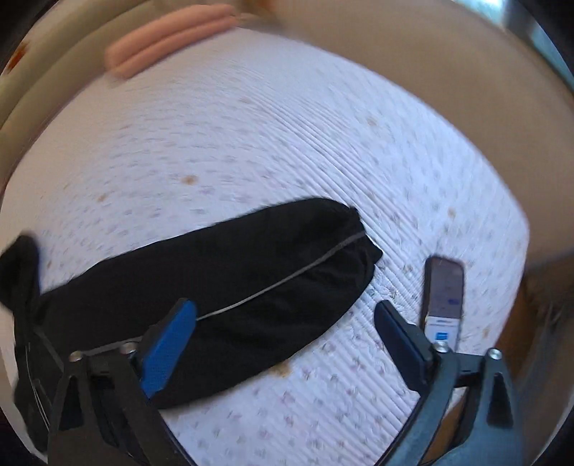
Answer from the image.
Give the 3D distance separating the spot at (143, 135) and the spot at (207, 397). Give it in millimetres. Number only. 479
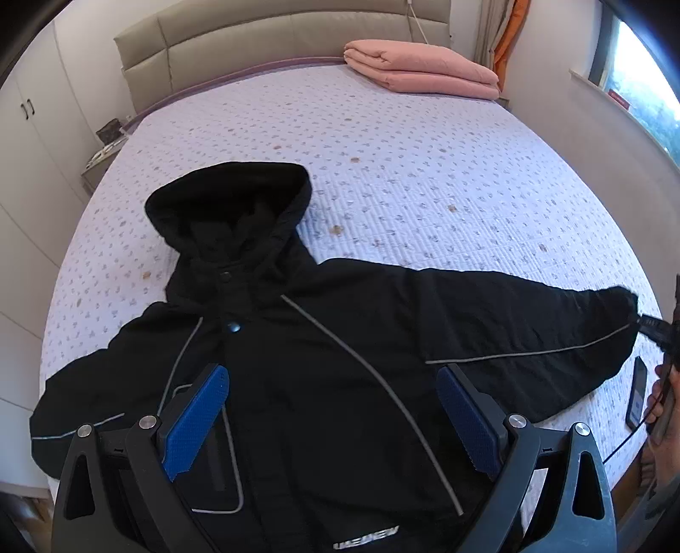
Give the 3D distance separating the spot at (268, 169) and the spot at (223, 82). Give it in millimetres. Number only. 1079
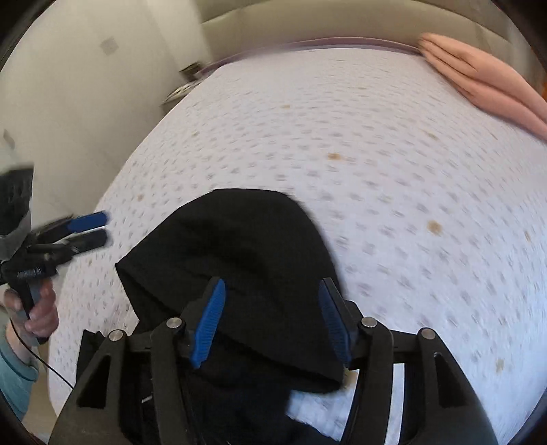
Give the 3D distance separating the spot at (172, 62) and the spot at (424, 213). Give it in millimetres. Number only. 1913
